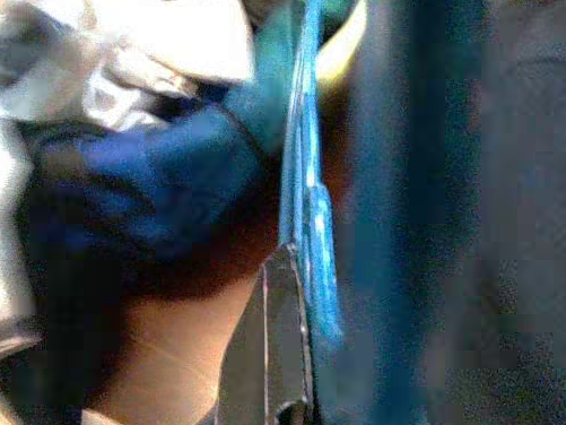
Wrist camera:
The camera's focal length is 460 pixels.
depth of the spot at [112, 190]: 20.3 centimetres
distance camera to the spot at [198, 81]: 26.1 centimetres
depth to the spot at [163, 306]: 28.3 centimetres
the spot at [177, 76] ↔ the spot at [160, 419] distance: 19.6 centimetres
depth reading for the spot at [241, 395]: 6.7 centimetres
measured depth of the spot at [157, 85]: 25.6 centimetres
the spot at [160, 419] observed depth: 25.6 centimetres
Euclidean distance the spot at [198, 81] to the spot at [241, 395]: 22.4 centimetres
